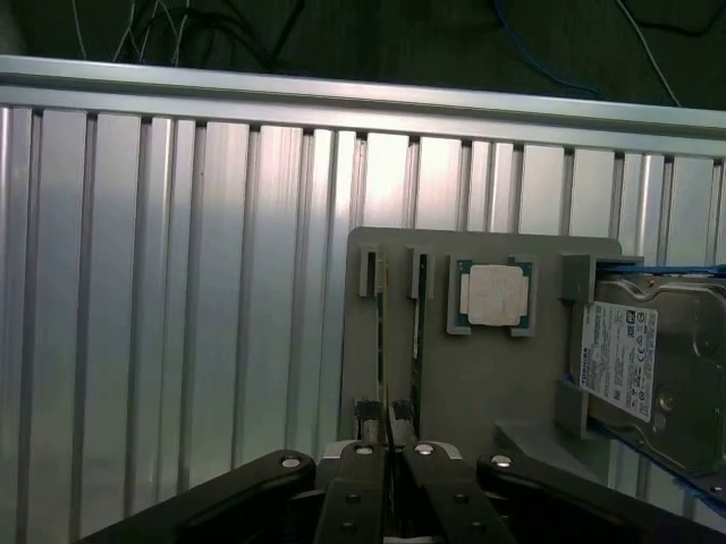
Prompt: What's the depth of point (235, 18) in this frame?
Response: around 1160 mm

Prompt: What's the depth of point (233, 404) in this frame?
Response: around 336 mm

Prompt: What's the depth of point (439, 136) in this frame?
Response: around 340 mm

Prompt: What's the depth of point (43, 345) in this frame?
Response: around 330 mm

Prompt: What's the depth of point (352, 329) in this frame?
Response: around 331 mm

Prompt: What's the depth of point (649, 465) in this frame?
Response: around 352 mm

